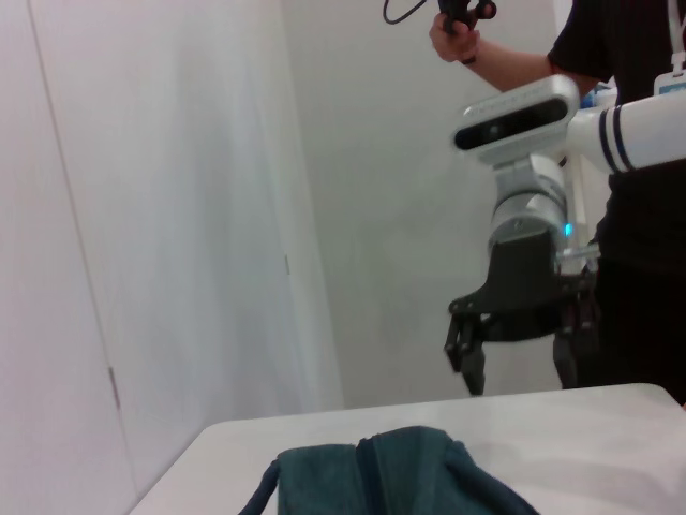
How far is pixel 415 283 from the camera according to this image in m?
1.639

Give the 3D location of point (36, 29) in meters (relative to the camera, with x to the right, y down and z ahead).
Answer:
(-0.271, -0.209, 0.596)

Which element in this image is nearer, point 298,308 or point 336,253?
point 298,308

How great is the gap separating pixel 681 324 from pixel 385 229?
819 mm

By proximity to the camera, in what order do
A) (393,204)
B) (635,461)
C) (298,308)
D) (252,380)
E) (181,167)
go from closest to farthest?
(635,461)
(181,167)
(252,380)
(298,308)
(393,204)

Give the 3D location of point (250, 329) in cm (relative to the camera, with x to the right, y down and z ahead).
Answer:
(-14.1, 11.3, 106.7)

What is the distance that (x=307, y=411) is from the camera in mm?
1348

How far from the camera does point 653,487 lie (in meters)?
0.559

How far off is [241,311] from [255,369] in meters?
0.104

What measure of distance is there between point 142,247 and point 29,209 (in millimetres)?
190

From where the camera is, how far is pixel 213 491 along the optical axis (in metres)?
0.679

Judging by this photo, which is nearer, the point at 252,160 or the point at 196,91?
the point at 196,91

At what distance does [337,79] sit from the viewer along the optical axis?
157.4 centimetres

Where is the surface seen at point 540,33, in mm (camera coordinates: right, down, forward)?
(467, -518, 1505)

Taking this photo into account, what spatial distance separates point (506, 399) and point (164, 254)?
17.84 inches

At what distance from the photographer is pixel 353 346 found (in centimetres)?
168.5

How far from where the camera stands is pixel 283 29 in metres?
1.559

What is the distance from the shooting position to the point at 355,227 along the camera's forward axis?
5.349ft

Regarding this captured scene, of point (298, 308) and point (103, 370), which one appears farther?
point (298, 308)

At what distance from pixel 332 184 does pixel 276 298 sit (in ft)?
1.573

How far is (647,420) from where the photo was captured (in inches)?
27.25

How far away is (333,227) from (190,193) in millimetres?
769

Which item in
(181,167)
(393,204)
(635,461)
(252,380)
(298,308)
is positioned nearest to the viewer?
(635,461)
